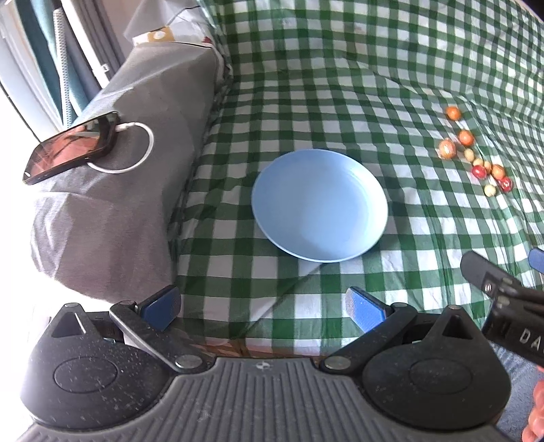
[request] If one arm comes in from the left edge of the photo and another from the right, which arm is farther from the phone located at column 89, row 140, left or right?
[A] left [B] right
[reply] B
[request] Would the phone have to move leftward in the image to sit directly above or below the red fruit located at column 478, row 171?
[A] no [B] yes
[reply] A
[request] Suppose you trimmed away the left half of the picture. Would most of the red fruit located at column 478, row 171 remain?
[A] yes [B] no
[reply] A
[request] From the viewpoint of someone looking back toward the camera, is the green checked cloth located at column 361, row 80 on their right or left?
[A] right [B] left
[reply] B
